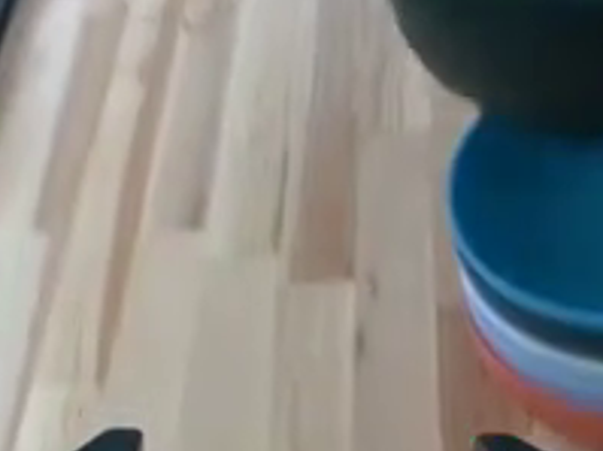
**Question:** distance from camera to point (131, 407)?
1: 67 mm
2: 517 mm
3: 133 mm
4: 262 mm
**Answer:** 2: 517 mm

**Question:** Work out how far point (501, 177) is from the camera's viewpoint.
1: 211 mm
2: 427 mm
**Answer:** 2: 427 mm

**Question:** what is the distance from camera to point (46, 322) minus the distance to point (519, 1)
1: 71 mm
2: 270 mm
3: 36 mm
4: 139 mm
**Answer:** 2: 270 mm

**Question:** between point (574, 379) and point (183, 65) which is further from camera
1: point (183, 65)
2: point (574, 379)
**Answer:** 1: point (183, 65)

**Question:** What distance separates point (268, 161) from the camera?
1: 963 mm
2: 1468 mm
3: 632 mm
4: 415 mm
**Answer:** 3: 632 mm

**Question:** Estimate, in the real 3D scene, the distance from point (501, 177) to point (183, 65).
1: 163 mm
2: 344 mm
**Answer:** 2: 344 mm

**Question:** How far is point (519, 1) to point (131, 407)?
1: 166 mm
2: 87 mm
3: 315 mm
**Answer:** 3: 315 mm

